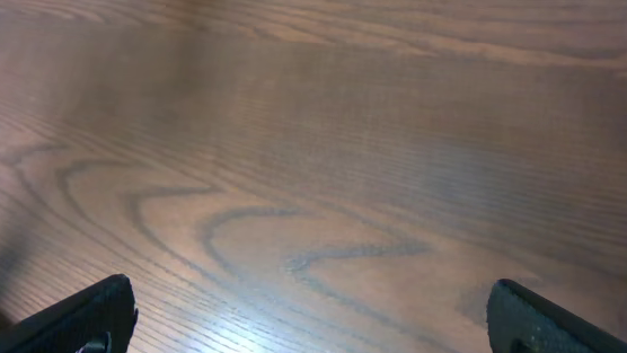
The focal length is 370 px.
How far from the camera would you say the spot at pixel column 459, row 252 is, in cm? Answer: 28 centimeters
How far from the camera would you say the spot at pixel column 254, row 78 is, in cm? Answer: 39 centimeters
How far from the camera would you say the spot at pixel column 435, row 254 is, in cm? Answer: 28 centimeters
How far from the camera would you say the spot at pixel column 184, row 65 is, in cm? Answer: 42 centimeters
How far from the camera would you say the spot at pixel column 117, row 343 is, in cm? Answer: 9 centimeters
